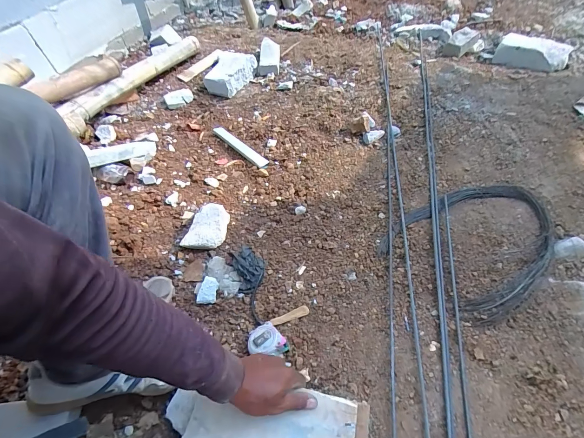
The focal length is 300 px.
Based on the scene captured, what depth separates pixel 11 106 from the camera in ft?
0.960

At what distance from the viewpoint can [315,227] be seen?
75.6 cm

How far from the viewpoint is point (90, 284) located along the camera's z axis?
0.278 metres

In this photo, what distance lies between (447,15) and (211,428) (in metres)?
1.843

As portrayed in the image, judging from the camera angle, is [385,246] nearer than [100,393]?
No

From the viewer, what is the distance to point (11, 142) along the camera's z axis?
0.948 ft

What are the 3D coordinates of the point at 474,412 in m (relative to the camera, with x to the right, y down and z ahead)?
(0.304, 0.322, 0.497)

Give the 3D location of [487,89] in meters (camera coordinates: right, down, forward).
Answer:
(0.679, -0.449, 1.042)

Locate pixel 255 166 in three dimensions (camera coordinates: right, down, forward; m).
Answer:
(-0.111, -0.159, 0.902)

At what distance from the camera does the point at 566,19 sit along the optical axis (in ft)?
4.462

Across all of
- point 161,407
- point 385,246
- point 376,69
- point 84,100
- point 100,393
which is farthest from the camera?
point 376,69

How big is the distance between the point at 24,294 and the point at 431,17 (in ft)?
5.991

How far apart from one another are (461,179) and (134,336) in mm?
826

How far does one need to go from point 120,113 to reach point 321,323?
43.05 inches

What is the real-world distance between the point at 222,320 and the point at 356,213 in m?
0.408

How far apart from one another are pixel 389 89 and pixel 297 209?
0.615 meters

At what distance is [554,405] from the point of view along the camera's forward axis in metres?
0.489

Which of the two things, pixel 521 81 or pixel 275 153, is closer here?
pixel 275 153

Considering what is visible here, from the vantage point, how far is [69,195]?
0.352m

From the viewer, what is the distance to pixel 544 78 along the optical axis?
42.36 inches

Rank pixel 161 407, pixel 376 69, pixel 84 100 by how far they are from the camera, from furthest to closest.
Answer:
pixel 376 69 > pixel 84 100 > pixel 161 407

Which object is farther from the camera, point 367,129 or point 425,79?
point 425,79

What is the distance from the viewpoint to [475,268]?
652 mm
